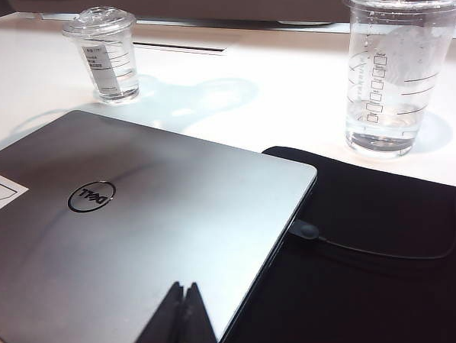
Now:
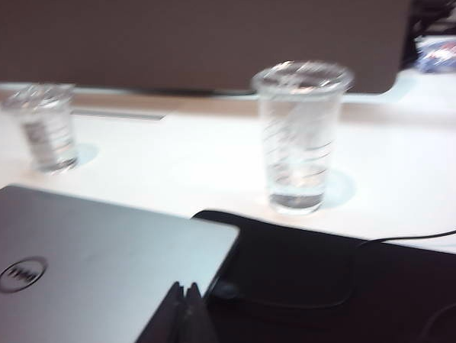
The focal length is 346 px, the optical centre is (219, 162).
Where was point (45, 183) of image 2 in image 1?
[107, 112]
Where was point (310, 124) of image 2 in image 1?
[417, 49]
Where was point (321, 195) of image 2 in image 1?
[412, 139]
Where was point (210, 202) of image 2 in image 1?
[277, 141]
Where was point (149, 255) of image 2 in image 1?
[219, 188]
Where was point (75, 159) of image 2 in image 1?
[136, 89]
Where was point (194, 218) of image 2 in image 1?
[264, 153]
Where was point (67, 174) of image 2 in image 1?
[129, 104]
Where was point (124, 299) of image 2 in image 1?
[196, 229]
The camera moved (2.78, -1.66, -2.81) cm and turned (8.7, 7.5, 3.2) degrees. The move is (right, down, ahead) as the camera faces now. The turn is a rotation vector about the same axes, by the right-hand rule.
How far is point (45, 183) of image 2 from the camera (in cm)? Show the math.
Same point in image 1: (107, 112)
Lens distortion: small
With the camera's turn undone = (107, 112) rotated by (-8.7, -7.5, -3.2) degrees = (54, 172)
Parallax in y = 172 - 183 = -11 px
Pixels from centre = 172 - 162 = 10 px
Depth = (focal length * move down - pixels from centre * move ahead) / parallax = (346 * (-1.66) - 10 * (-2.81)) / (-11) = (-574.36 - (-28.1)) / (-11) = -546.26 / (-11) = 49.7 cm
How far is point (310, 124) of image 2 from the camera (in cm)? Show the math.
Same point in image 1: (417, 49)
Lens distortion: small
With the camera's turn undone = (417, 49) rotated by (-8.7, -7.5, -3.2) degrees = (350, 101)
Parallax in x = 350 - 310 = 40 px
Pixels from centre = 350 - 219 = 131 px
Depth = (focal length * move right - pixels from centre * move ahead) / parallax = (346 * 2.78 - 131 * (-2.81)) / 40 = (961.88 - (-368.11)) / 40 = 1329.99 / 40 = 33.2 cm
